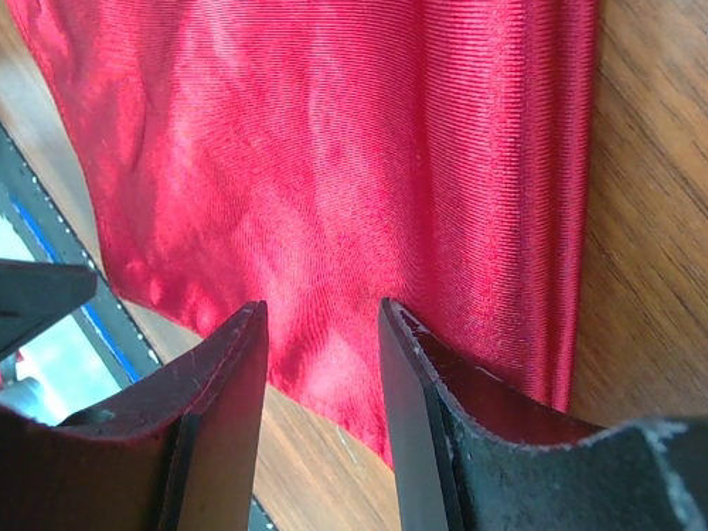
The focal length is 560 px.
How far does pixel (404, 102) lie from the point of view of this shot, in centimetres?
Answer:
11.2
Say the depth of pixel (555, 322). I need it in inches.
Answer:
4.3
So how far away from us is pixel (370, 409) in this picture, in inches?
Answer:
7.0
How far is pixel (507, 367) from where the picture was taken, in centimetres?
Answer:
12.0
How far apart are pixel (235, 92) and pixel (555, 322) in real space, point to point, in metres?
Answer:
0.099
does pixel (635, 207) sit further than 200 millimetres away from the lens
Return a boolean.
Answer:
False
